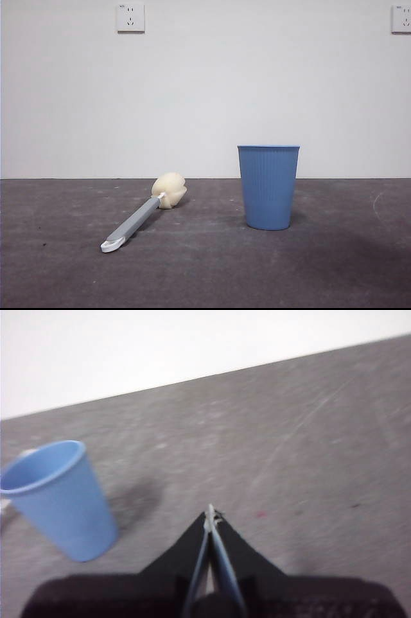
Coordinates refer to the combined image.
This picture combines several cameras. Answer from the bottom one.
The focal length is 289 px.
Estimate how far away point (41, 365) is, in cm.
73.9
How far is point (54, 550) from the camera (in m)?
0.324
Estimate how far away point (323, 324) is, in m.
0.637
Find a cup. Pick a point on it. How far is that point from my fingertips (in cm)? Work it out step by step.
Where the fingertips would meet: pixel (210, 519), depth ≈ 13.4 cm
Cup: pixel (61, 498), depth ≈ 24.9 cm
Forward = object depth − fingertip depth = 24.9 − 13.4 = 11.5 cm
Right of the fingertips ≈ -12.8 cm
Down from the fingertips ≈ 0.5 cm
Straight-line distance = √(forward² + right² + down²) = √(11.5² + (-12.8)² + 0.5²) = 17.2 cm
